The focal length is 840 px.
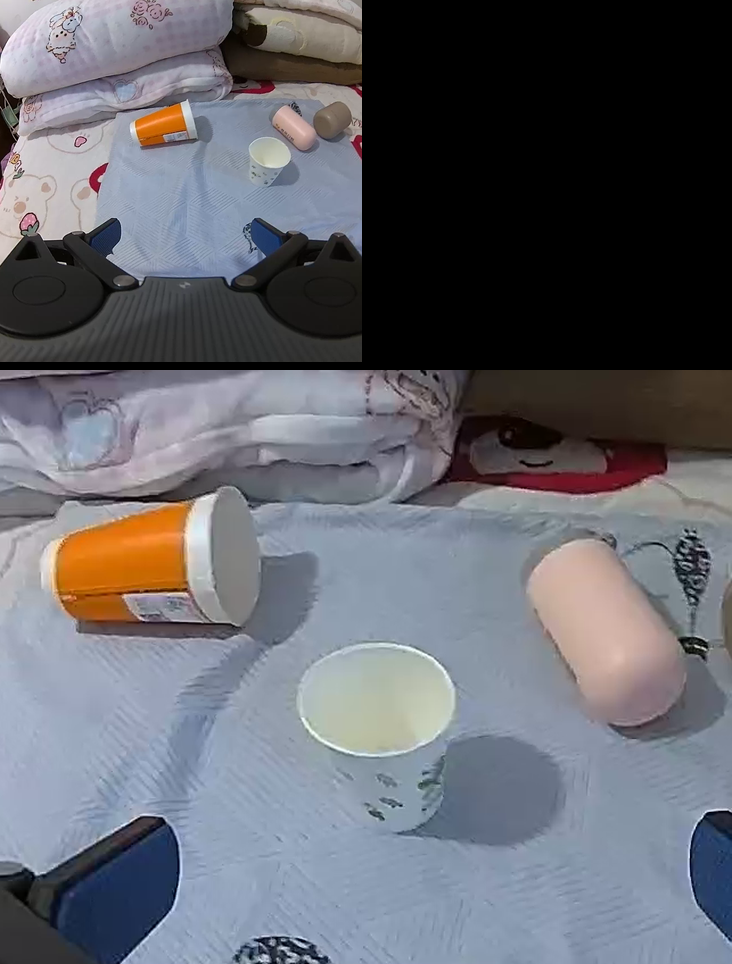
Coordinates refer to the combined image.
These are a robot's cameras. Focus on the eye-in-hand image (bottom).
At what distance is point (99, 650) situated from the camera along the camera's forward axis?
0.544 m

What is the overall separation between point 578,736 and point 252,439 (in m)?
0.305

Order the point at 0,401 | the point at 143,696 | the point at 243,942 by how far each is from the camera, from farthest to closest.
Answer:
1. the point at 0,401
2. the point at 143,696
3. the point at 243,942

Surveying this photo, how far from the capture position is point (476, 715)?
0.468 metres

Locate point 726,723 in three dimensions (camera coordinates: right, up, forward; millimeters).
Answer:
(198, -33, 436)

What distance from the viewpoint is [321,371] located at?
21.78 inches

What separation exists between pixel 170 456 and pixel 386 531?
0.554ft

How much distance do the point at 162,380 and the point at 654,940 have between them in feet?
1.617

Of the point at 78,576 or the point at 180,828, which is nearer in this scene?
the point at 180,828

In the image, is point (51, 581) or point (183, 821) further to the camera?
point (51, 581)

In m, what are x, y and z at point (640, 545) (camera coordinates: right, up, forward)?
(0.183, 0.081, 0.544)

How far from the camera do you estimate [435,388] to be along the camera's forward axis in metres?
0.583

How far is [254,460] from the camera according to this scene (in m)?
0.593

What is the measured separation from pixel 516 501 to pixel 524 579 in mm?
90

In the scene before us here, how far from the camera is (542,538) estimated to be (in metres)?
0.557

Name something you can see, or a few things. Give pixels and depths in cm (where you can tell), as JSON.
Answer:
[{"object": "orange cup", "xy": [152, 579], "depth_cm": 50.3}, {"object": "paper cup", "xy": [379, 744]}]

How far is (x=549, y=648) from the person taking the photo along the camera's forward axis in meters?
0.494

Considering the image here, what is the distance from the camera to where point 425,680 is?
393mm
